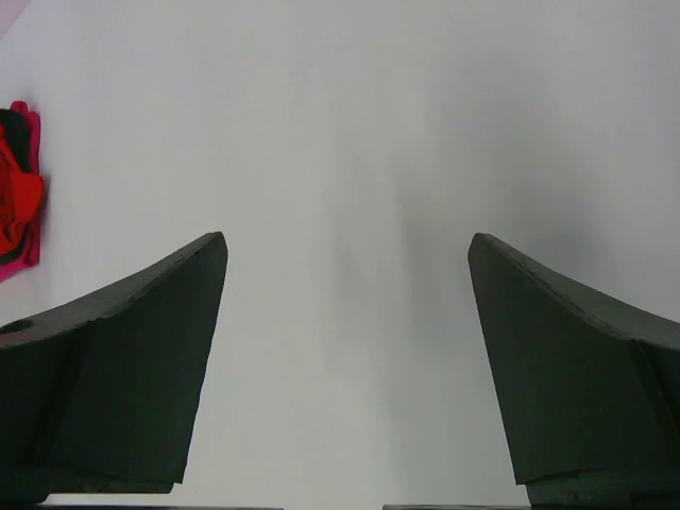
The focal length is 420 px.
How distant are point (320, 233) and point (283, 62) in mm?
134

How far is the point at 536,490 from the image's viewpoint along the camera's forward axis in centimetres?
10.1

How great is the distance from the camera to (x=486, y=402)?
0.198 m

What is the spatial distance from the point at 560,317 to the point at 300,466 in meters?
0.213

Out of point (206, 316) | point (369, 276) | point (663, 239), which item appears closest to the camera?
point (206, 316)

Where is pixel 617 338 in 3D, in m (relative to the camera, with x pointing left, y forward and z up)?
(-0.045, 0.067, -0.015)

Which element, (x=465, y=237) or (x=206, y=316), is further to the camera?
(x=465, y=237)

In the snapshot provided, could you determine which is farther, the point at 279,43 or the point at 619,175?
the point at 279,43

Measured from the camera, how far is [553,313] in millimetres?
89

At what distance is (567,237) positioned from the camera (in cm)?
19.0

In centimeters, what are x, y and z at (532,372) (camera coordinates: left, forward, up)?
(-4.6, 10.0, -3.1)

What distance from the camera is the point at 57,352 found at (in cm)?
6.5

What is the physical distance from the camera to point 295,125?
28.7 centimetres

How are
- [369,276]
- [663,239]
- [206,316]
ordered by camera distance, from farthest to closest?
[369,276], [663,239], [206,316]

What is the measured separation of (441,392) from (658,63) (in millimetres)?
180

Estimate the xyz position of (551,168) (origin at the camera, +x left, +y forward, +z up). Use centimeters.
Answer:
(-9.9, 19.7, 3.7)

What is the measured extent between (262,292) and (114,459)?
0.670 ft

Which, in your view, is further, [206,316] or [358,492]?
[358,492]

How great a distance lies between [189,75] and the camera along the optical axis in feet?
1.186

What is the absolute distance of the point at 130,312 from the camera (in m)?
0.082

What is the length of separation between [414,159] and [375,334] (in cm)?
10.1

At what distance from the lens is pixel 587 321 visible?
2.99 inches

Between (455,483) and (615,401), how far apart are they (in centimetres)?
16.0
